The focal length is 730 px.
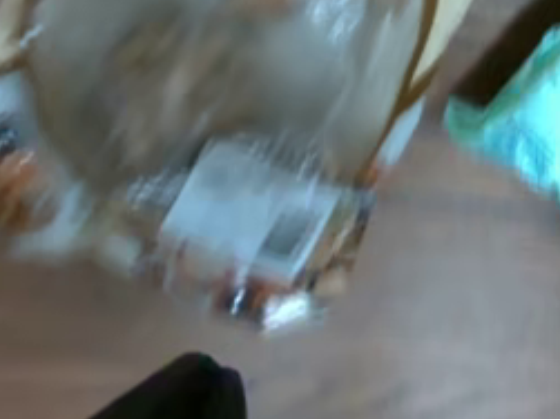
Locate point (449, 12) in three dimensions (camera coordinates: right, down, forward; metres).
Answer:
(0.059, -0.069, 0.244)

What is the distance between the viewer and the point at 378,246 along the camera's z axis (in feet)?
0.947

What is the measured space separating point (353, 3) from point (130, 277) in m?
0.146

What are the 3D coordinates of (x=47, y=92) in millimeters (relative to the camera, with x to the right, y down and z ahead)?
(-71, -38, 248)

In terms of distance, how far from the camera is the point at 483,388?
0.310 m

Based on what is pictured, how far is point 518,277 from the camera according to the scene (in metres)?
0.285

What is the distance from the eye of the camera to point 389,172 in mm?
274

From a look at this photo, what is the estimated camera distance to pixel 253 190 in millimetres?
246

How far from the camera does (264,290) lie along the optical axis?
0.273 metres

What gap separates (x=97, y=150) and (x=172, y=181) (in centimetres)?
2.6

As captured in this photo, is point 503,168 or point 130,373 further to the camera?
point 130,373

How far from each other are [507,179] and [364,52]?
0.260 feet

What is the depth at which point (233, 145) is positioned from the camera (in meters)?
0.241

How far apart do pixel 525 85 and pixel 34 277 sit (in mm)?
205

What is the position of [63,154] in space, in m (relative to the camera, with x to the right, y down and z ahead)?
(-0.066, -0.018, 0.252)

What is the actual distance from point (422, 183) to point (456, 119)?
0.041 m

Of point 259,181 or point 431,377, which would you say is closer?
point 259,181

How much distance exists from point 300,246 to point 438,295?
0.070m

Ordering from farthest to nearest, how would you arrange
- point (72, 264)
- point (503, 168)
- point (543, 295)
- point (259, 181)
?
point (72, 264) > point (543, 295) > point (503, 168) > point (259, 181)

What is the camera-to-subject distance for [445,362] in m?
0.307

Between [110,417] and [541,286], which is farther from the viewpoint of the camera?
[541,286]

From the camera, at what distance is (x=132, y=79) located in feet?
0.792

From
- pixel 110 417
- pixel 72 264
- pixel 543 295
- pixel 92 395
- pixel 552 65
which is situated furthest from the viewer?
pixel 92 395
